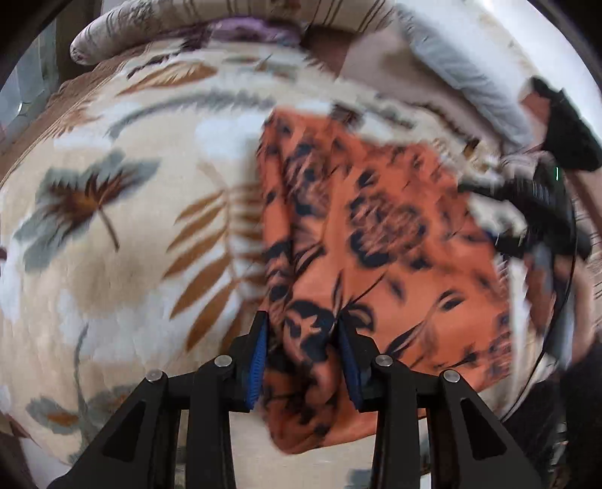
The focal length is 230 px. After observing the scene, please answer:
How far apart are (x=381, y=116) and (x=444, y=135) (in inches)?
9.99

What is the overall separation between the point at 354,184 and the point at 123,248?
0.17 m

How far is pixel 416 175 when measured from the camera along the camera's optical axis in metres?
0.20

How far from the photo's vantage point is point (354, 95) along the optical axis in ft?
1.27

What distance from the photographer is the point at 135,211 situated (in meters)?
0.14

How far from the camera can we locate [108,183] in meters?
0.14

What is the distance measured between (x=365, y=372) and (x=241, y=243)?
0.12m

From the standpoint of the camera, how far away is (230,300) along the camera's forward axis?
137 mm

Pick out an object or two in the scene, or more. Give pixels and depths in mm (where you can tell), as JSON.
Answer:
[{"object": "purple cloth", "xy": [248, 32]}, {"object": "cream leaf-patterned blanket", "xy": [113, 263], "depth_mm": 117}, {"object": "grey pillow", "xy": [462, 71]}, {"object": "striped bolster pillow", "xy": [188, 22]}]

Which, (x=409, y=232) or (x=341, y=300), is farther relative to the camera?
(x=409, y=232)

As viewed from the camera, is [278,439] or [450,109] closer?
[278,439]

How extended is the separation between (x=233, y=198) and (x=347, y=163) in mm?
94

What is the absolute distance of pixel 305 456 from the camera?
10.7 centimetres

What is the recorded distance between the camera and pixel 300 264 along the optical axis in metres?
0.12

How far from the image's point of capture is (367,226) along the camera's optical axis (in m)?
0.15

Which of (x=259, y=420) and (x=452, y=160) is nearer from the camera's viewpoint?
(x=259, y=420)

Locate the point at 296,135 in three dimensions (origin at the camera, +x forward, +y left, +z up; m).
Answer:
(0.150, 0.003, 0.088)

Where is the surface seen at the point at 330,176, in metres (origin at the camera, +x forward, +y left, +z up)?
(0.150, -0.020, 0.056)
